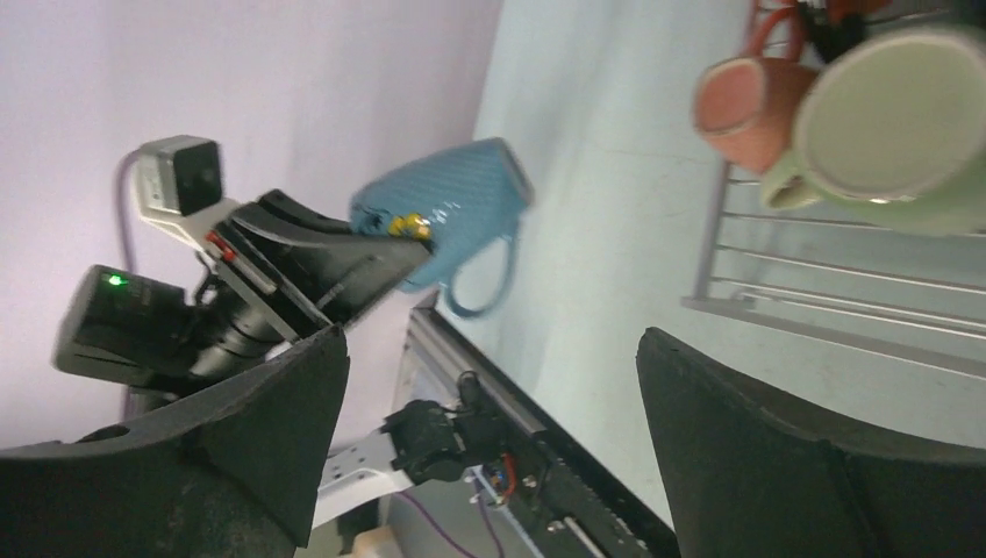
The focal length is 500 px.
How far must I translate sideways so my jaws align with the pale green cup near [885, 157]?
6.6 inches to the right.
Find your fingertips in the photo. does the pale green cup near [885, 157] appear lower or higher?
Higher.
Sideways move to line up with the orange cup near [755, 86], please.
5.4 inches to the right.
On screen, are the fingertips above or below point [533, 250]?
Below.
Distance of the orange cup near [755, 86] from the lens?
Roughly 10.2 inches.
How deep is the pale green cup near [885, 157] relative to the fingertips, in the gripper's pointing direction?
Roughly 3.7 inches.
